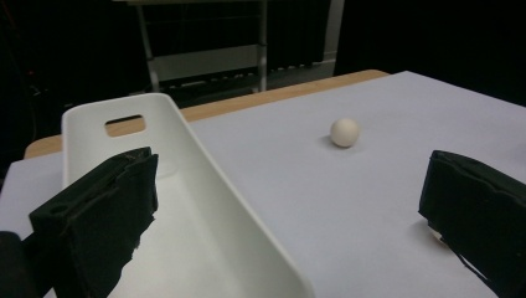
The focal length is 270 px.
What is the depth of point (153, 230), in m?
0.255
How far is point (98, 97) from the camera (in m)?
1.600
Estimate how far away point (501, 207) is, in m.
0.062
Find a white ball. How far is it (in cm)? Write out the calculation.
Position in the image: (344, 128)
Edge pixels: (330, 132), (359, 132)
Size in pixels = 359 - 330 = 29 px
Physical size ~ 3.8 cm
Distance from the camera = focal length * physical size / size in pixels = 270 * 3.8 / 29 = 35.4 cm
